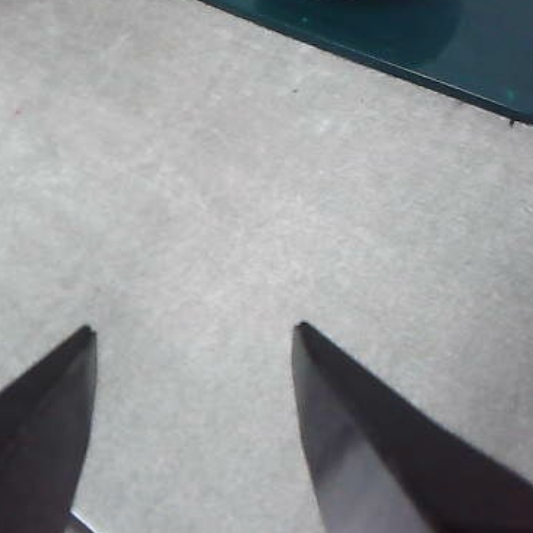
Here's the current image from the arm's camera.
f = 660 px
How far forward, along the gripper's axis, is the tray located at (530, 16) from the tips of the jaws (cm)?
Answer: 22.4
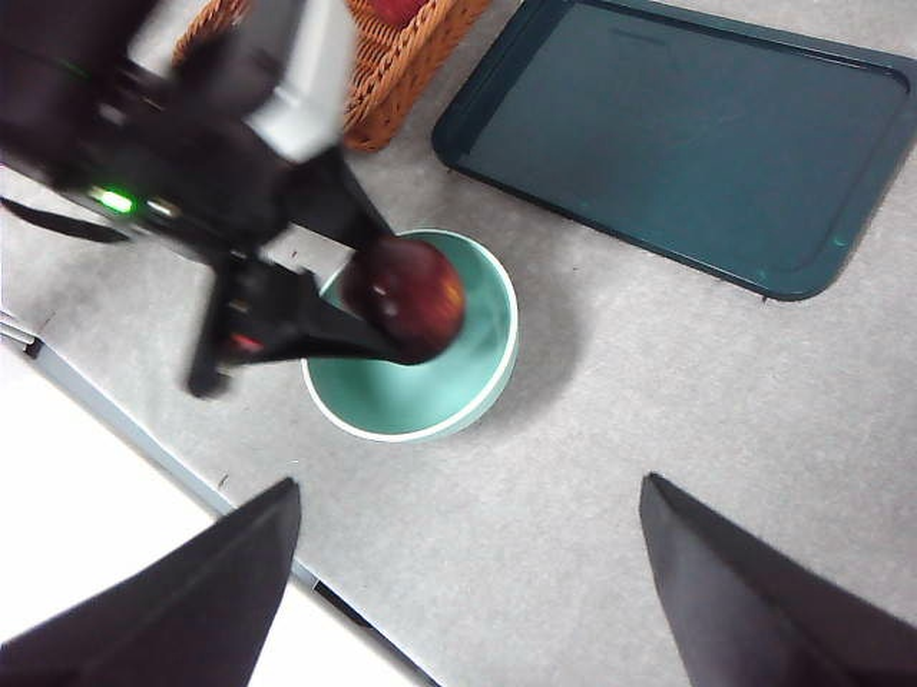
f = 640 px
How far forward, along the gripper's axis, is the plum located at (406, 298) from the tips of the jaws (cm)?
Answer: 16.9
